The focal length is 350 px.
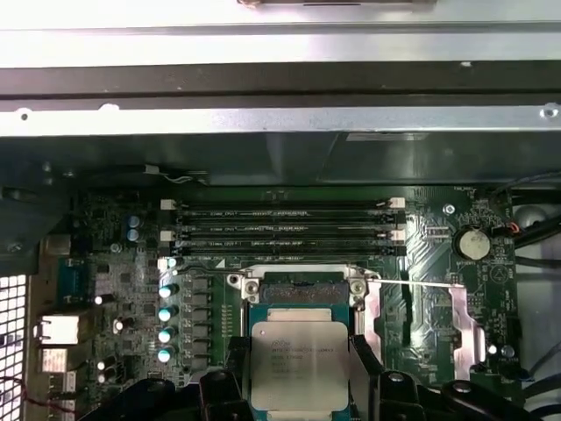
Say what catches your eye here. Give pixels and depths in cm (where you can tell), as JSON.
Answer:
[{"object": "thin lever rod", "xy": [411, 283]}, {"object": "cpu cover", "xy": [463, 324], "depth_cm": 18.8}]

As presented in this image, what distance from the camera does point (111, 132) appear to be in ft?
0.302

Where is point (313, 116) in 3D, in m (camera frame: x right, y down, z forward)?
(0.009, -0.025, 0.090)

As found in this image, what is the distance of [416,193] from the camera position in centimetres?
23.8

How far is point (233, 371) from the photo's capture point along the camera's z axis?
121 millimetres

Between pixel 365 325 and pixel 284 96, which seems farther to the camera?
pixel 365 325

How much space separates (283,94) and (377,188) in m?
0.159

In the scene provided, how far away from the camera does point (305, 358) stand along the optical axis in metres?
0.151

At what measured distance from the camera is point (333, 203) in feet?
0.775

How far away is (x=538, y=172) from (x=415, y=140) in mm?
118

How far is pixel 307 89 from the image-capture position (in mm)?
90

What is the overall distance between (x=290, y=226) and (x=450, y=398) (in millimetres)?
148

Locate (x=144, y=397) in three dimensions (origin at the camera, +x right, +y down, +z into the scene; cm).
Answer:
(-3.9, 5.3, 9.9)

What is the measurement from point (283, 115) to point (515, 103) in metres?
0.060

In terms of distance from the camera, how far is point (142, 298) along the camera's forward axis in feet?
0.777

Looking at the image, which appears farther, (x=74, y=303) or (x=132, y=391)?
(x=74, y=303)

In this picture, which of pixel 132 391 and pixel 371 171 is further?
pixel 371 171

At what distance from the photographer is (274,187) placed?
9.42 inches
